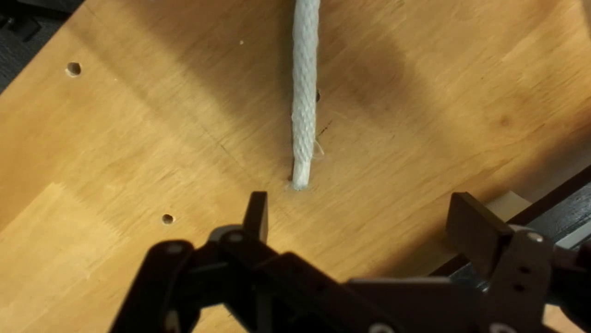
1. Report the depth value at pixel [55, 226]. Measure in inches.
Approximately 11.3 in.
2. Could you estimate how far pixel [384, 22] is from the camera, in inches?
Roughly 9.5 in.
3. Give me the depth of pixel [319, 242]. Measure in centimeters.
Its depth is about 29.8 cm.
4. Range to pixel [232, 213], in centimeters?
Close to 28.7 cm.
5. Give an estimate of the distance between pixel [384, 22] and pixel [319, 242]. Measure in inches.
Looks like 7.2 in.
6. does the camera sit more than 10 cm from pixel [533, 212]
Yep
